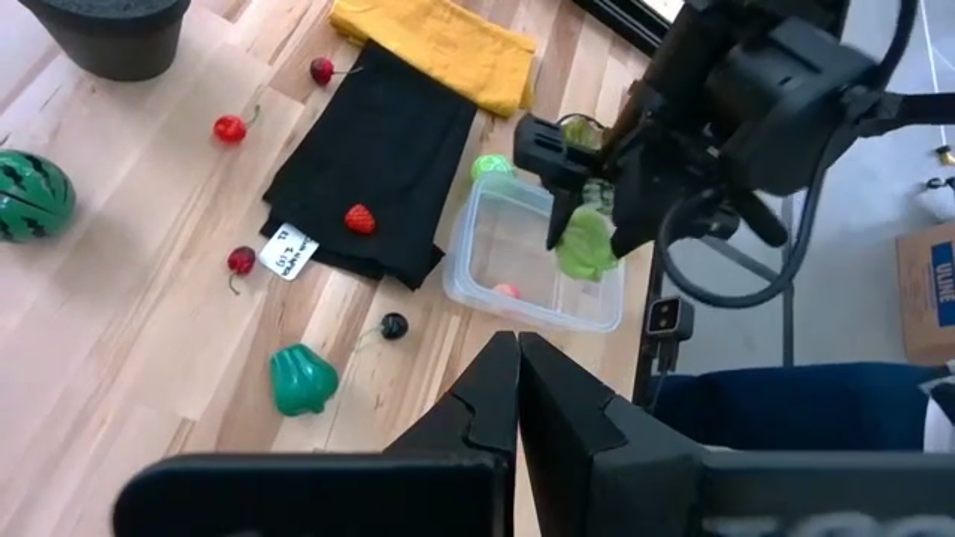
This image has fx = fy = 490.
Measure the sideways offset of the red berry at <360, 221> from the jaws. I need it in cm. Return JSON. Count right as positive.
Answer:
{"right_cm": -12.2}
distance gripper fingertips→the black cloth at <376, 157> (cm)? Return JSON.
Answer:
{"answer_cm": 41.5}
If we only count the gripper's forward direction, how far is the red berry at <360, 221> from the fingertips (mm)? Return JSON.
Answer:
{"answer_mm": 337}
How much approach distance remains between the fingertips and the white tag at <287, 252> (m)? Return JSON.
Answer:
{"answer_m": 0.308}
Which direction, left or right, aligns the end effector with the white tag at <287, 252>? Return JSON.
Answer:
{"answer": "left"}
